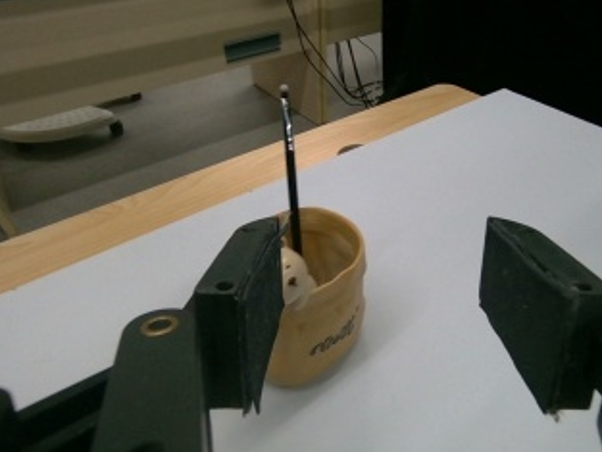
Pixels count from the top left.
does the point at x=479, y=254 sit further than 0.6 metres away from the lens
=> No
Is the point at x=147, y=68 further away from the camera than the point at x=349, y=22?
=> No
does the point at x=35, y=175 sit further than 0.92 metres away from the lens
=> Yes
So how far away from us is the point at x=404, y=283 in this picture? Measure in m. Reply in plain English.
=> About 0.31 metres from the camera.
Which one is closer to the lens, the point at x=252, y=122 or the point at x=260, y=41, in this image? Reply in plain English.
=> The point at x=260, y=41.
